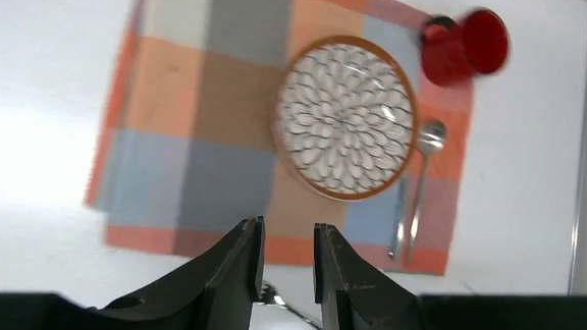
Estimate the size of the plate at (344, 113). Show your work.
Physical span: about 20.3 cm
Edge pixels: (317, 191), (376, 45)
Apparent span = sqrt((376 - 317)^2 + (191 - 45)^2) = 157 px
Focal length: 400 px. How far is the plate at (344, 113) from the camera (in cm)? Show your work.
Depth = focal length * physical span / apparent span = 400 * 20.3 / 157 = 51.7 cm
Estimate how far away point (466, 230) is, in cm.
61.9
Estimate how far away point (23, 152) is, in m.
0.391
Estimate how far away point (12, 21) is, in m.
0.385
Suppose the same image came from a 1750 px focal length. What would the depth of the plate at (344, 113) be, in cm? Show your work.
Depth = focal length * physical span / apparent span = 1750 * 20.3 / 157 = 226.3 cm
